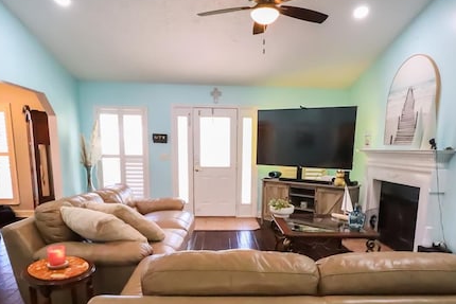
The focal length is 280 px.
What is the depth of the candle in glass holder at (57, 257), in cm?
157.1
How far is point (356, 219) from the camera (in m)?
2.951
